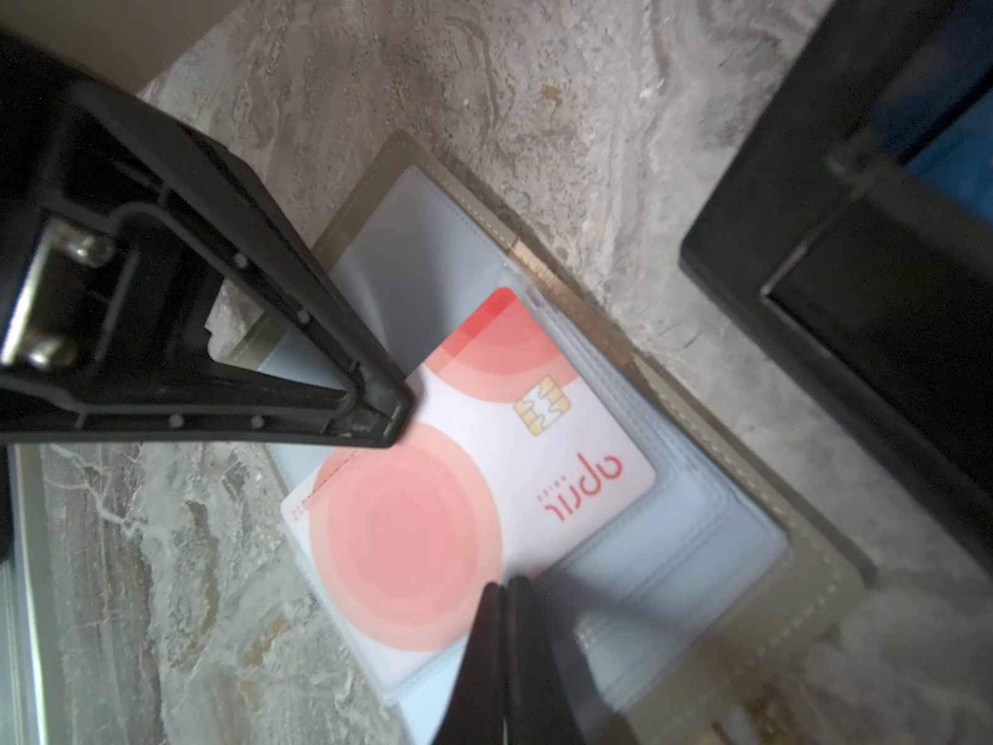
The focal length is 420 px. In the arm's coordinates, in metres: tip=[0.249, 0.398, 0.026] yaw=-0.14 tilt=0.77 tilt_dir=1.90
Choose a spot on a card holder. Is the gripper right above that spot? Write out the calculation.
Card holder: pixel (804, 580)
Spot straight below the gripper: (516, 588)
Error right in the image: about 0.060 m
Error up in the image: about 0.009 m
Image right, in the arm's axes = (cos(yaw), sin(yaw)) = (cos(-0.14), sin(-0.14)) = (0.990, -0.140)
Image up, in the arm's axes = (-sin(yaw), cos(yaw)) = (0.140, 0.990)
Move = error right * image right + error up * image up = 0.060 * (0.990, -0.140) + 0.009 * (0.140, 0.990) = (0.061, 0.001) m
New position = tip + move = (0.249, 0.398) + (0.061, 0.001) = (0.310, 0.399) m
Length of the move = sqrt(0.061^2 + 0.001^2) = 0.061 m
Lined up (within 0.02 m)? 0.061 >= 0.02, so no
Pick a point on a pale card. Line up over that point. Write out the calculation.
Pale card: pixel (449, 503)
Spot straight below the gripper: (516, 588)
Error right in the image: about -0.013 m
Error up in the image: about 0.020 m
Image right, in the arm's axes = (cos(yaw), sin(yaw)) = (cos(-0.14), sin(-0.14)) = (0.990, -0.140)
Image up, in the arm's axes = (-sin(yaw), cos(yaw)) = (0.140, 0.990)
Move = error right * image right + error up * image up = -0.013 * (0.990, -0.140) + 0.020 * (0.140, 0.990) = (-0.010, 0.022) m
New position = tip + move = (0.249, 0.398) + (-0.010, 0.022) = (0.239, 0.420) m
Length of the move = sqrt((-0.010)^2 + 0.022^2) = 0.024 m
Lined up already (within 0.02 m)? 0.024 >= 0.02, so no
